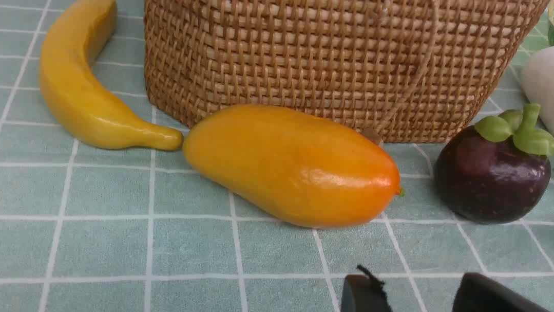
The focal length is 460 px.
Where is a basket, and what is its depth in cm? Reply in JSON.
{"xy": [315, 61], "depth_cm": 26.9}
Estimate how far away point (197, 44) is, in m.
0.264
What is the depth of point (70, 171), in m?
0.284
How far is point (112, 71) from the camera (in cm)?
36.5
